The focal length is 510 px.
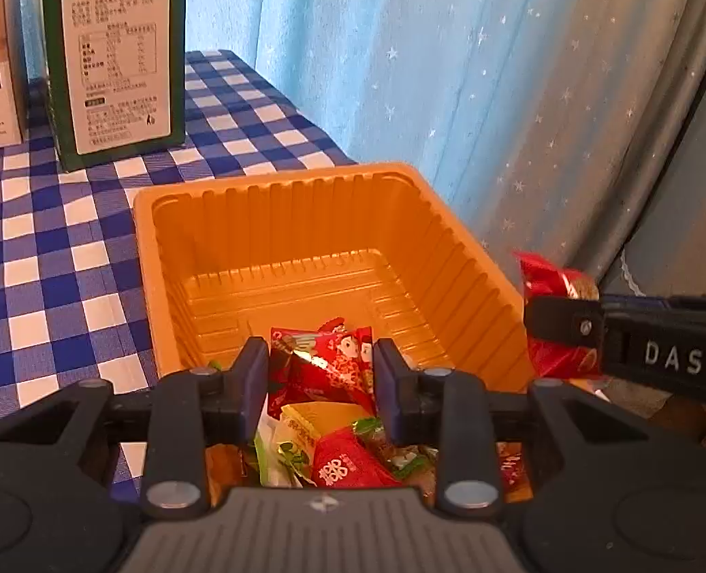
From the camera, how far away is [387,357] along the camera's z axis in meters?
0.13

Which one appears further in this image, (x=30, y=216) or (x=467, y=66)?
(x=467, y=66)

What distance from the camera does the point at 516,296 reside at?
12.11 inches

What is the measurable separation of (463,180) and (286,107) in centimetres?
63.6

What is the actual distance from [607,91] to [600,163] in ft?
0.55

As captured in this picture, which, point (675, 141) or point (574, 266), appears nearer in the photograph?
point (675, 141)

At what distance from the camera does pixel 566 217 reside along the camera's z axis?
1152mm

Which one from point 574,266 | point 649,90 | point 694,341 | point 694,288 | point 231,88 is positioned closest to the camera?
point 694,341

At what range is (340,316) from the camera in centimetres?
36.0

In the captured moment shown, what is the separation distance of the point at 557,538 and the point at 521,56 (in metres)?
1.02

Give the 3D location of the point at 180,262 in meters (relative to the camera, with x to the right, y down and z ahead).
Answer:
(-0.120, -0.015, 0.340)

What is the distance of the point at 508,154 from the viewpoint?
111.0cm

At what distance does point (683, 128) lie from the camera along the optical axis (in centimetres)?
95.7

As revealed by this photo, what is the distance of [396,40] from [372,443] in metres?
0.70

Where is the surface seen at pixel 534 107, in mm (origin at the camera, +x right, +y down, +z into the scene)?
(407, -383, 1023)

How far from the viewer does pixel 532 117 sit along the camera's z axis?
1041 millimetres

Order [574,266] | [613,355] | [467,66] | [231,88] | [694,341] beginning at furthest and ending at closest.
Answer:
1. [574,266]
2. [467,66]
3. [231,88]
4. [613,355]
5. [694,341]

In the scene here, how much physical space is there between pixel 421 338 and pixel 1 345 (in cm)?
29.0

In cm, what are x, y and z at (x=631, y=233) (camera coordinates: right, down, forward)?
(71.0, -11.6, 115.3)

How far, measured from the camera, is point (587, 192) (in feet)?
3.58

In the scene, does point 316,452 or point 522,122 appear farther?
point 522,122

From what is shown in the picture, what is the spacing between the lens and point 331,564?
5.2cm

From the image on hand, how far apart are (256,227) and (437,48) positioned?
59.3 centimetres
